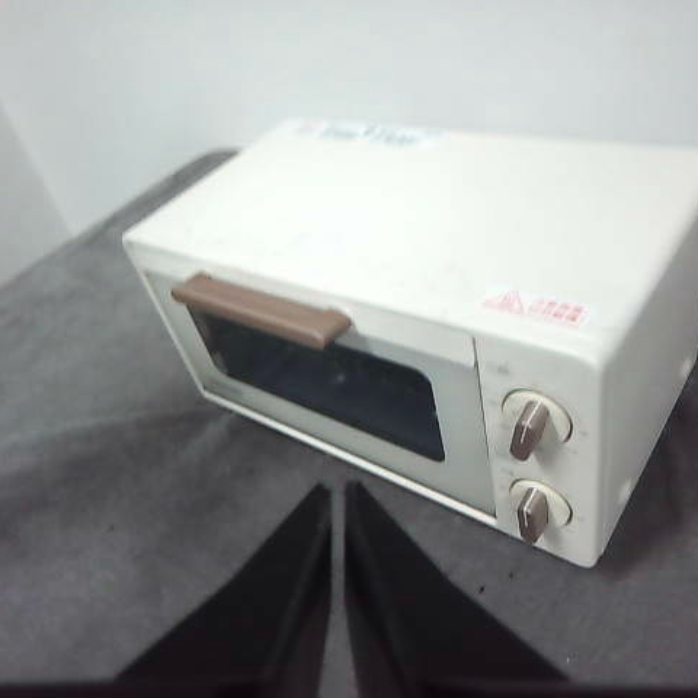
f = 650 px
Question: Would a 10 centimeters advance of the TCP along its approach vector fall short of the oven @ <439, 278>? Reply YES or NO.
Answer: YES

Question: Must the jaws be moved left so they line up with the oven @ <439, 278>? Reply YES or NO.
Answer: NO

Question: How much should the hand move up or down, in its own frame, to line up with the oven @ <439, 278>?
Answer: down by 2.3 centimeters

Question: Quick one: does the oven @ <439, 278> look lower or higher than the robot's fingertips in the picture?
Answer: higher

